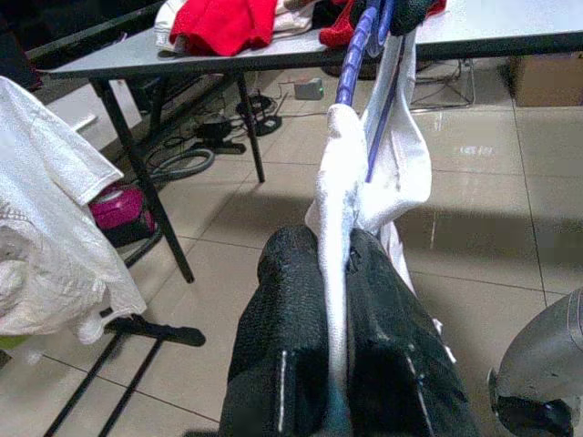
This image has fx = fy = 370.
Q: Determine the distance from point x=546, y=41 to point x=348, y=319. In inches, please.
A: Roughly 21.7 in in a straight line.
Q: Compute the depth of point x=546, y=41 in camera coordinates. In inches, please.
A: The camera is 18.0 in from point x=546, y=41.
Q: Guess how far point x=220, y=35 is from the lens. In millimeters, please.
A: 609 mm from the camera.
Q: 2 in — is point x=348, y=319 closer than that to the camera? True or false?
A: False.
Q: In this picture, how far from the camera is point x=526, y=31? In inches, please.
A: It's about 18.6 in away.
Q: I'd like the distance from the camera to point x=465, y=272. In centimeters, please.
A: Looks like 102.9 cm.
